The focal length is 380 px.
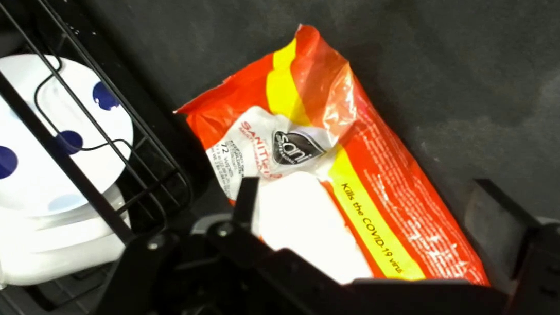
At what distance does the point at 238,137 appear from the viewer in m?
0.275

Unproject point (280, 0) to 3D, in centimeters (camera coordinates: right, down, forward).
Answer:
(0.1, -10.8, 25.7)

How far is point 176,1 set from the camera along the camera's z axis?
30.6cm

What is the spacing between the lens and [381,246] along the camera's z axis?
0.823 feet

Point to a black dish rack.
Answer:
(136, 180)

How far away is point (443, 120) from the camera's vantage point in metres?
0.238

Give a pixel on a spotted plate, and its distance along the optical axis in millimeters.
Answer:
[27, 153], 320 millimeters

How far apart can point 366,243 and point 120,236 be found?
0.170 m

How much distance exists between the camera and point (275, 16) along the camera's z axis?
0.870 feet

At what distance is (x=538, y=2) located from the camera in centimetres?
18.3

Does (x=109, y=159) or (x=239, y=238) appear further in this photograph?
(x=109, y=159)

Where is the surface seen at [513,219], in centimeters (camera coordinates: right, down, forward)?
(7.8, 2.1, 12.4)

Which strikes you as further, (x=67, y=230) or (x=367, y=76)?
(x=67, y=230)

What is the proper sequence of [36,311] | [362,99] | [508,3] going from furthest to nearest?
[36,311]
[362,99]
[508,3]

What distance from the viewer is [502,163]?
0.760 ft

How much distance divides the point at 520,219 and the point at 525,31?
0.121 m

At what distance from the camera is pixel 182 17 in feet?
1.021

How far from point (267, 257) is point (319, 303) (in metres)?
0.020

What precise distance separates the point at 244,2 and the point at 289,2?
3.7 centimetres
